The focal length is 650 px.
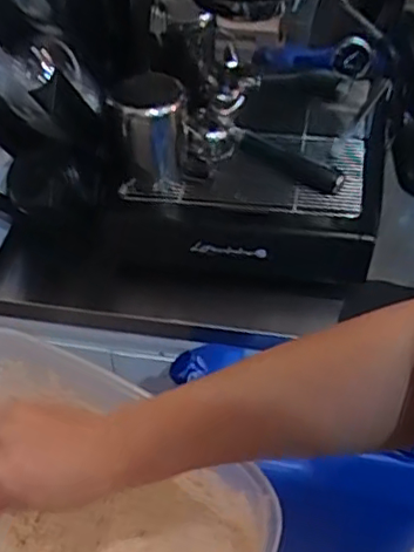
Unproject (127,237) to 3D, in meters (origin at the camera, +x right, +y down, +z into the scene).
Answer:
(-0.100, -0.043, 0.831)

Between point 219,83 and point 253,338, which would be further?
point 219,83

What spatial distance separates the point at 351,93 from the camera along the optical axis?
0.943 m

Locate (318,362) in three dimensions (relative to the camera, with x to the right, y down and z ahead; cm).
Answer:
(6.6, 5.4, 39.3)

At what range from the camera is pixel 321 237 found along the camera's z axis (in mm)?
789

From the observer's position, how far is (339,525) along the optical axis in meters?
0.816

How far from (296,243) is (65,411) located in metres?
0.425

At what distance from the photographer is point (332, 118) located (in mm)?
980

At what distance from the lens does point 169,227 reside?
0.830 m

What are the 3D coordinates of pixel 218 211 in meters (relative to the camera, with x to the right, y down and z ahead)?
(0.013, -0.071, 0.819)

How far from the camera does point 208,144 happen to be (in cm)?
87.1

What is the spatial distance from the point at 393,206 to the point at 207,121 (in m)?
0.348

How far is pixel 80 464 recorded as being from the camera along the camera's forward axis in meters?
0.410

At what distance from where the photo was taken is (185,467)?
16.44 inches

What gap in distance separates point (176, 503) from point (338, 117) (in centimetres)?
64.0

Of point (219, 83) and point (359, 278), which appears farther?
point (219, 83)

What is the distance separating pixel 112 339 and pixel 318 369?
521 mm

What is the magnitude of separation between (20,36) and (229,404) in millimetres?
587

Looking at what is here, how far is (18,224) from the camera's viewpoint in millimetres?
849

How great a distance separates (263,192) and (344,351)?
46.4 centimetres
